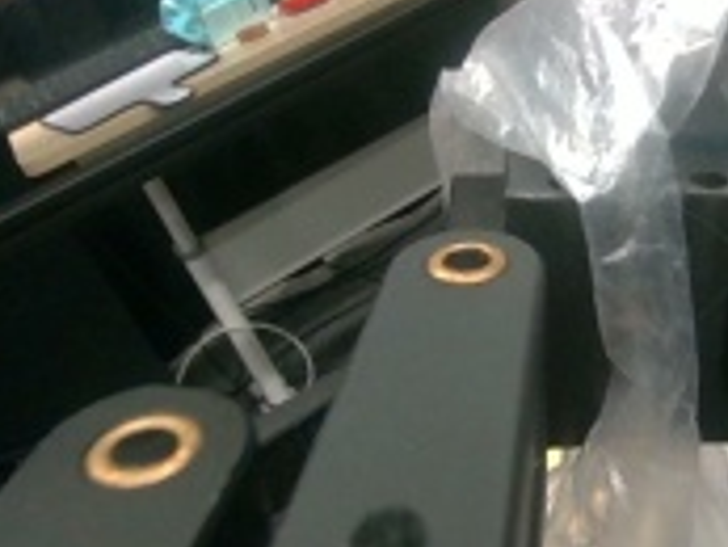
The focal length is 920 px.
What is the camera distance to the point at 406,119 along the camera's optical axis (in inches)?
70.58

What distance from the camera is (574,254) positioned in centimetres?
9.3

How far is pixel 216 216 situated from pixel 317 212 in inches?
7.15

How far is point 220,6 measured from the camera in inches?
49.54

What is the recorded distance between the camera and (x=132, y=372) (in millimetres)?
1790

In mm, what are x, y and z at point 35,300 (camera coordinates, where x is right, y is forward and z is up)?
(-538, 1693, -40)

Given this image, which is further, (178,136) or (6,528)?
(178,136)

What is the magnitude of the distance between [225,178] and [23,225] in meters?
0.70

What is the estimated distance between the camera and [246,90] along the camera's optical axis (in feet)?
3.47

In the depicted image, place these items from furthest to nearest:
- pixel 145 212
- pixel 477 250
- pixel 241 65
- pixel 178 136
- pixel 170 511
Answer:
pixel 145 212, pixel 241 65, pixel 178 136, pixel 477 250, pixel 170 511

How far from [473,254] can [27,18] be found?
156.6cm

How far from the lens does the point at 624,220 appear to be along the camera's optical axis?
0.301 ft

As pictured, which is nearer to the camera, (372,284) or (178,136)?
(178,136)

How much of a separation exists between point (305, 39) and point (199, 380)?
32.28 inches

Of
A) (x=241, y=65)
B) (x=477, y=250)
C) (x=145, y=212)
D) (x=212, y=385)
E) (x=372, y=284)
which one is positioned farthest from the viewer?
(x=372, y=284)

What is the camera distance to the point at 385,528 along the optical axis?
58 millimetres

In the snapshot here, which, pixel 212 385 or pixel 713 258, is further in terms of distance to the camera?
pixel 212 385

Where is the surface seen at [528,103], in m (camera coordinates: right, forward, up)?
(0.020, 0.108, 0.020)

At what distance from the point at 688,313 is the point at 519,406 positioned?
0.03m

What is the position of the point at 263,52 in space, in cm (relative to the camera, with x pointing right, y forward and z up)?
(-12.2, 116.9, 27.7)

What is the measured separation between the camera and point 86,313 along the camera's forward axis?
67.38 inches

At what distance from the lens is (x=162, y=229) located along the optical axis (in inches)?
64.37
